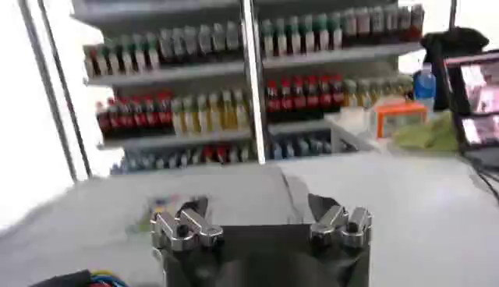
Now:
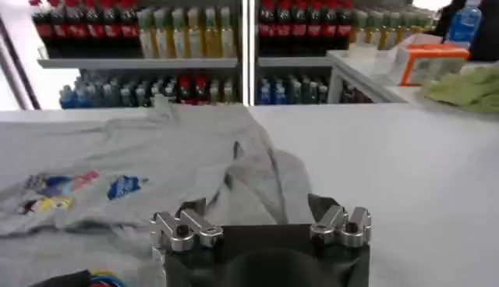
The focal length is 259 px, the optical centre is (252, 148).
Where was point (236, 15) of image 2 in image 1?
[248, 96]
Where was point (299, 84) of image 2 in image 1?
[307, 145]
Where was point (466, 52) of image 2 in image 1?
[423, 107]
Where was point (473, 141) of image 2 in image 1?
[420, 174]
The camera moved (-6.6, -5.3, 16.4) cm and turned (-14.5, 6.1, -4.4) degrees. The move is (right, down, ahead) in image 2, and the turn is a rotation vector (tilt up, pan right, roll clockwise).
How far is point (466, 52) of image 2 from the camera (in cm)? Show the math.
Same point in image 1: (423, 107)
Lens distortion: small
Without the rotation = (423, 107) rotated by (14.5, -6.1, 4.4) degrees = (401, 53)
Parallax in x = 401 - 466 = -65 px
Pixels from centre = 401 - 252 = 149 px
Depth = (focal length × move right - pixels from centre × move ahead) / parallax = (259 × (-6.6) - 149 × 16.4) / (-65) = (-1709.4 - 2443.6) / (-65) = -4153 / (-65) = 63.9 cm
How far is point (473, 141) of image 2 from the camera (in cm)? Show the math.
Same point in image 1: (420, 174)
Lens distortion: small
Without the rotation = (420, 174) rotated by (14.5, -6.1, 4.4) degrees = (383, 120)
Parallax in x = 383 - 473 = -90 px
Pixels from centre = 383 - 252 = 131 px
Depth = (focal length × move right - pixels from centre × move ahead) / parallax = (259 × (-6.6) - 131 × 16.4) / (-90) = (-1709.4 - 2148.4) / (-90) = -3857.8 / (-90) = 42.9 cm
